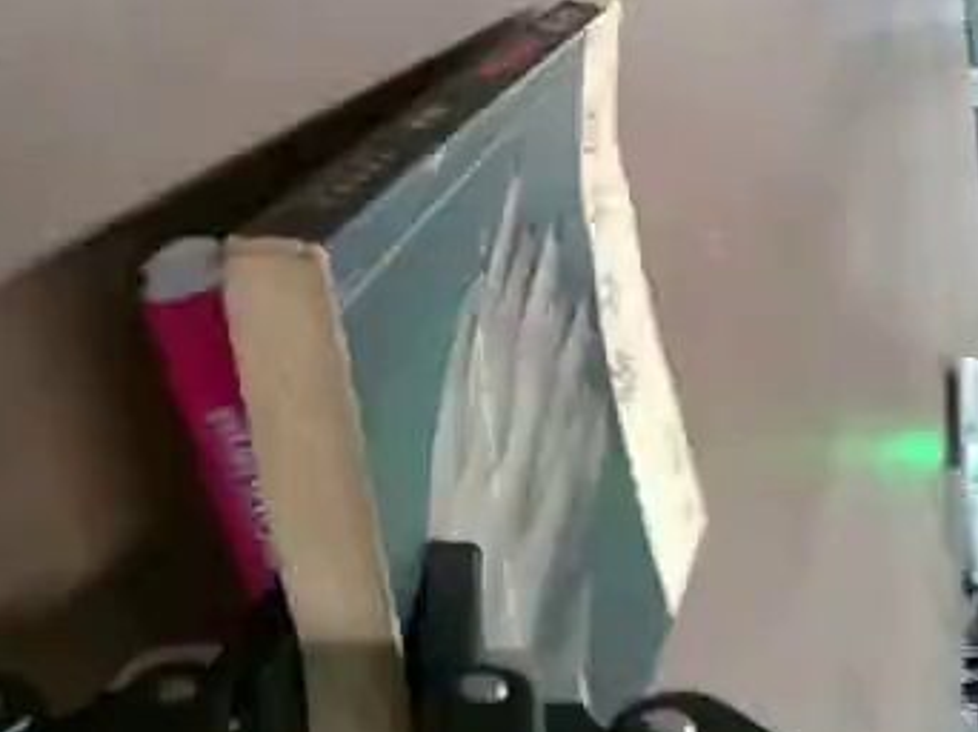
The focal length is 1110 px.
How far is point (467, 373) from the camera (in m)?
0.183
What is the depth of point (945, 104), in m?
1.277
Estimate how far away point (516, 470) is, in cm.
20.6
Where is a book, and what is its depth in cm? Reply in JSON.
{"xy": [184, 301], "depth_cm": 16.6}
